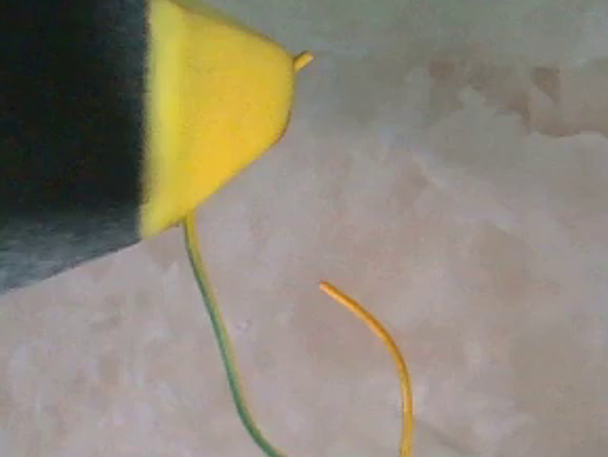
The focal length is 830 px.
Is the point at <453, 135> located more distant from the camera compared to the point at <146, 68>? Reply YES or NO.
YES
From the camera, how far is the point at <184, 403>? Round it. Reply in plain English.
As far as I can tell, the point at <184, 403> is 0.27 meters from the camera.
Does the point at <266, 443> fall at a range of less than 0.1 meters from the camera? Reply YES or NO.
NO
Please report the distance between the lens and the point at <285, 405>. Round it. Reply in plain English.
The distance from the camera to the point at <285, 405> is 0.25 meters.
